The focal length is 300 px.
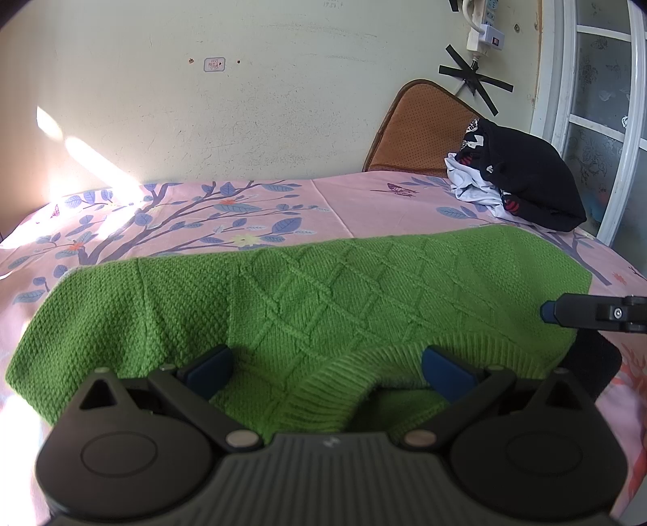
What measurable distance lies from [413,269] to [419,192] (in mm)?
318

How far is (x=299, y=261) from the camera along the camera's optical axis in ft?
0.565

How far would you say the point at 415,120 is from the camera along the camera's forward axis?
0.496 metres

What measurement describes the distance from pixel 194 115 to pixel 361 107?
28.5cm

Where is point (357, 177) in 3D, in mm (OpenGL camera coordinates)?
(47, 178, -512)

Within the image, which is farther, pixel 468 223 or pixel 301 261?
pixel 468 223

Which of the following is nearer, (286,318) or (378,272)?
(286,318)

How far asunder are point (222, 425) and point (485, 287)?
18.6 cm

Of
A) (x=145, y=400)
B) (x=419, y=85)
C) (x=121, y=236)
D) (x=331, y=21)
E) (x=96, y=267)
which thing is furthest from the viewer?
(x=419, y=85)

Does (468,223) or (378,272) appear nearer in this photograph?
(378,272)

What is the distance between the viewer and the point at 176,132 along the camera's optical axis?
0.399 metres

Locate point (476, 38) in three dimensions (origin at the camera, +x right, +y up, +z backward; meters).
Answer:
(0.289, 0.472, -0.400)

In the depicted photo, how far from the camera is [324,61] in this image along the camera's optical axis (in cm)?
40.7

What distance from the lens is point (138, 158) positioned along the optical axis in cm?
39.8

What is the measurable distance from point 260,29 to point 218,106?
0.148m

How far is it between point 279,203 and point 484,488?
1.313 ft

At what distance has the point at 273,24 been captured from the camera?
0.345 m

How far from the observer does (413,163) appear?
542 millimetres

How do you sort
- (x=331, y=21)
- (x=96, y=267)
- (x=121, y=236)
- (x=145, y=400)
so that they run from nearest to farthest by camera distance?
(x=145, y=400) → (x=96, y=267) → (x=121, y=236) → (x=331, y=21)

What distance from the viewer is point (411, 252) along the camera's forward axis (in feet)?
0.663

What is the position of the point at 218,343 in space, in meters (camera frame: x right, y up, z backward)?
(-0.055, -0.032, -0.139)

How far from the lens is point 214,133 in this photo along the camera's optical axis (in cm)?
42.4

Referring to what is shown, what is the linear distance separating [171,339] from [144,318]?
19 mm
